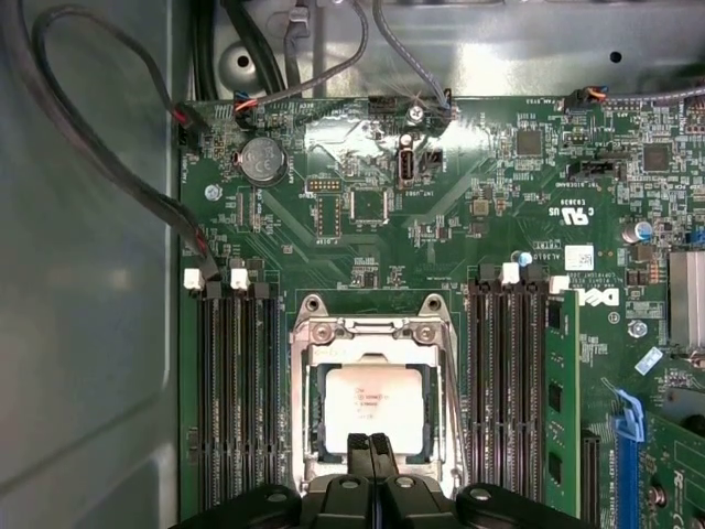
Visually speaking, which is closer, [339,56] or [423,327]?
[423,327]

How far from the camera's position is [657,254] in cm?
19.7

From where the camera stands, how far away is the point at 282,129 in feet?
0.665

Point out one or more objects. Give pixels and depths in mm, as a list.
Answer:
- cpu cover (371,347): 193 mm
- green circuit board (441,220): 200 mm

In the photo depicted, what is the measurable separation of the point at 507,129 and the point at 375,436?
0.481 ft

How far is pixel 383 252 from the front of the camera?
200 mm

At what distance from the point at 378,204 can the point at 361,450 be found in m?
0.108

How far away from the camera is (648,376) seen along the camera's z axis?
19.6cm

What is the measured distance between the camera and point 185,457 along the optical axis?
7.89 inches

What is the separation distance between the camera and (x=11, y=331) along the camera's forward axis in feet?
0.359

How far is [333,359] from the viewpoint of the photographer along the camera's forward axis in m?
0.192

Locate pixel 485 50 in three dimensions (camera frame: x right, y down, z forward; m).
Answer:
(0.065, -0.109, 0.214)

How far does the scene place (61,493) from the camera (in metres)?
0.127

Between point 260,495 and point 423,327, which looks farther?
point 423,327

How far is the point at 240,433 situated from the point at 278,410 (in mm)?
20

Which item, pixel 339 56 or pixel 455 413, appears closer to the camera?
pixel 455 413

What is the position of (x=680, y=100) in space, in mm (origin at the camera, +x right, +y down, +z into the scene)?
(150, -77, 197)

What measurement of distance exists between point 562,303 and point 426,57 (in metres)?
0.134
